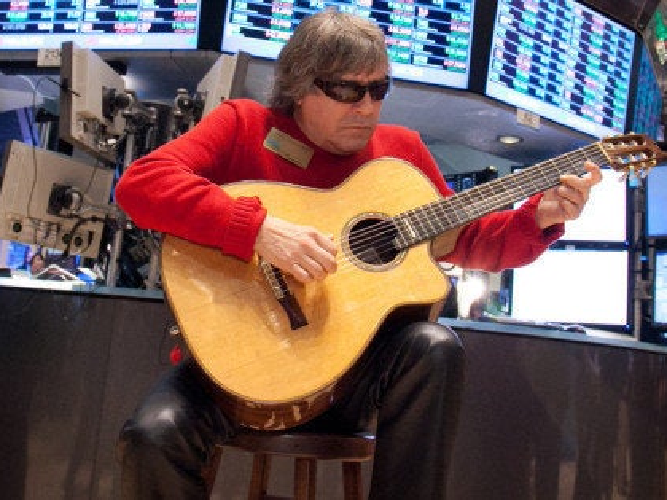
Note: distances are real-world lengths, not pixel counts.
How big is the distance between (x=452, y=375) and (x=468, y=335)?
4.23 ft

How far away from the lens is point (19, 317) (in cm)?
273

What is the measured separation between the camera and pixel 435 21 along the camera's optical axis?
4275mm

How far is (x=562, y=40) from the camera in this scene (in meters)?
4.72

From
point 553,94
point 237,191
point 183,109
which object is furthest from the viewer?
point 553,94

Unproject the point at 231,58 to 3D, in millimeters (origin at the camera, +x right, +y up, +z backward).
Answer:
(-456, 858, -3278)

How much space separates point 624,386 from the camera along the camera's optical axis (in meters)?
2.82

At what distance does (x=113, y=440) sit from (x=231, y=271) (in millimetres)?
1253

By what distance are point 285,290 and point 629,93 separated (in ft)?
13.9

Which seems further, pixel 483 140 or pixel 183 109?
pixel 483 140

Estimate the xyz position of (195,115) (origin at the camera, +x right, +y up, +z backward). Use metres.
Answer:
(-0.62, 0.60, -3.27)

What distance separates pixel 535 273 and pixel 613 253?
455mm

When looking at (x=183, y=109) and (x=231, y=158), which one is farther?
(x=183, y=109)

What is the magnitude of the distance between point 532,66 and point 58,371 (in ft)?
10.9

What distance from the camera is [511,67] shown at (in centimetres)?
444

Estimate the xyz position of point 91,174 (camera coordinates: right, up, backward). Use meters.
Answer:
(-1.12, 0.35, -3.37)

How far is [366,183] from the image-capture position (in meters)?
1.86

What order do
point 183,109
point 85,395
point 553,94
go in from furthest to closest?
1. point 553,94
2. point 183,109
3. point 85,395

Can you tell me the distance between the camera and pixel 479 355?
2742mm

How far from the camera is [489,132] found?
16.3 ft

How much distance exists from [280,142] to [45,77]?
3.03 metres

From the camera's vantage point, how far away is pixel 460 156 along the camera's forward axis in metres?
5.64

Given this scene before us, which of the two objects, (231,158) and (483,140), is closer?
(231,158)
